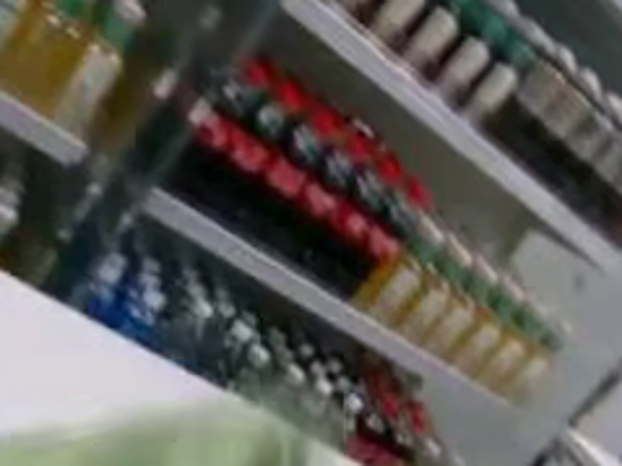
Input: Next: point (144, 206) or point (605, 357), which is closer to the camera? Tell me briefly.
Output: Point (144, 206), it seems.
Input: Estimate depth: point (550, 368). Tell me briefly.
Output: Roughly 1.68 meters from the viewpoint.
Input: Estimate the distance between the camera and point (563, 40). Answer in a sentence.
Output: The camera is 1.82 meters from point (563, 40).
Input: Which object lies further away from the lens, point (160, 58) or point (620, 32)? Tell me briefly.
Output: Farther: point (620, 32)
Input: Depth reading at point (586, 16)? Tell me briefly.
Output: Roughly 1.67 meters.
